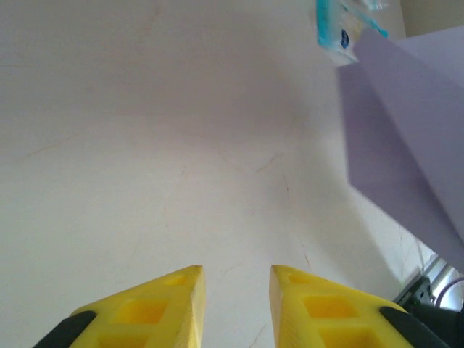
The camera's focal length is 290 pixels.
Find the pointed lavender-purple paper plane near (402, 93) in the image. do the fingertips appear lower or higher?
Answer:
lower
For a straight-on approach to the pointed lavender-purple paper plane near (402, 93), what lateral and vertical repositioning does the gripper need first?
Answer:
right 10.8 centimeters and up 3.9 centimeters
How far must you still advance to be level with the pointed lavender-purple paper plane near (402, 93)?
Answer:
about 12.0 centimeters
